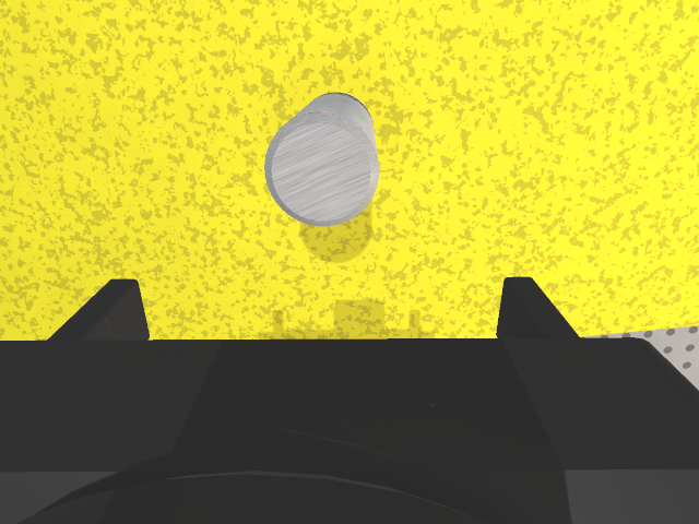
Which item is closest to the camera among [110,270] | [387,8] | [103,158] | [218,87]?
[387,8]

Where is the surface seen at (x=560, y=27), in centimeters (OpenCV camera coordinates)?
(13.8, -15.2, 30.4)

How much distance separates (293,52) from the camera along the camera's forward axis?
0.315 m

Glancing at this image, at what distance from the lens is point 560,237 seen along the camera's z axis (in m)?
0.362

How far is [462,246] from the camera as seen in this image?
1.205 feet

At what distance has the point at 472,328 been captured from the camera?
0.397 metres

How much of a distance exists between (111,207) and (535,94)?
323mm

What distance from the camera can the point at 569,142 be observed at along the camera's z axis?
13.13 inches

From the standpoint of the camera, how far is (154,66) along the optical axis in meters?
0.320

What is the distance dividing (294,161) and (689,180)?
11.97 inches

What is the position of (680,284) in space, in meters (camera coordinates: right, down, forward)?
(0.266, 0.018, 0.375)

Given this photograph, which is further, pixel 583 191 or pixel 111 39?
pixel 583 191

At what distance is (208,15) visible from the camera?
307 mm

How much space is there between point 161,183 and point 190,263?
0.220 ft

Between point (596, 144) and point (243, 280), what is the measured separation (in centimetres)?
28.6

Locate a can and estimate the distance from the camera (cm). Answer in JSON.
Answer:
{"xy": [324, 162], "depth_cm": 21.0}

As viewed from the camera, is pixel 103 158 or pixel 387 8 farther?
pixel 103 158

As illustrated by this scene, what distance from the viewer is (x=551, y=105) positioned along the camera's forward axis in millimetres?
324
